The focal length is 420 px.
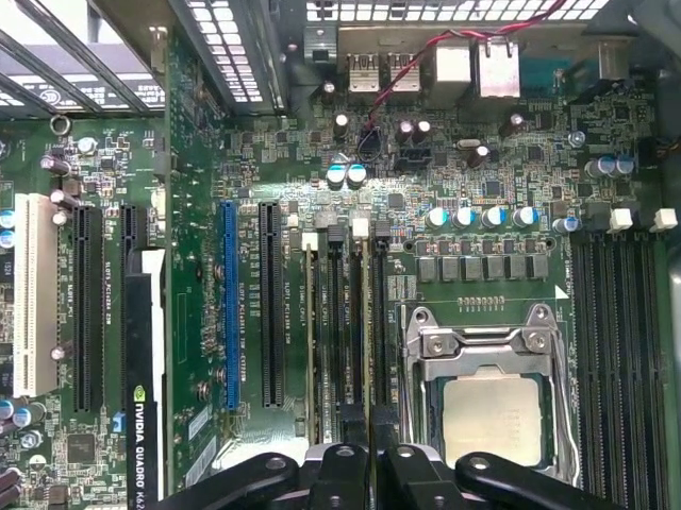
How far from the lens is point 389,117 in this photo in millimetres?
193

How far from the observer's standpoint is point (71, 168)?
0.628 ft

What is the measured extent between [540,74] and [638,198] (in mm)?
75

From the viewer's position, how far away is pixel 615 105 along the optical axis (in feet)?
0.66

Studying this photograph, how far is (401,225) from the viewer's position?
0.19 m

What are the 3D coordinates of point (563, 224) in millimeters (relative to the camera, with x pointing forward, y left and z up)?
(190, -102, 17)

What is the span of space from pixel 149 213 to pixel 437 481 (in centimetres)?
16.3

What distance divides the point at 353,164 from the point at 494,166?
66mm

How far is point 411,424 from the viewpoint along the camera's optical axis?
0.19 meters

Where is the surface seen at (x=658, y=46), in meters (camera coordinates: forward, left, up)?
(0.179, -0.137, 0.092)

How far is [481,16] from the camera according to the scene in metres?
0.16

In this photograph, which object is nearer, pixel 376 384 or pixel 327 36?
pixel 327 36

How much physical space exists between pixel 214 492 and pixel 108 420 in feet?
0.41

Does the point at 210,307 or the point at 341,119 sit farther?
the point at 341,119

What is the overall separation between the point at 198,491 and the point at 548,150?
0.20 meters

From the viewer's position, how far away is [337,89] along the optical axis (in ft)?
0.62

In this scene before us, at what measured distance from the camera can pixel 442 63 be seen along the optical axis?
17.2 centimetres

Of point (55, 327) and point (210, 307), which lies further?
point (55, 327)

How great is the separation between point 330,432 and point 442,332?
66mm

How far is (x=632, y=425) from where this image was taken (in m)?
0.19

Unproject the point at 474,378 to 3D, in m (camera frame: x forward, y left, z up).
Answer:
(0.186, -0.060, -0.052)
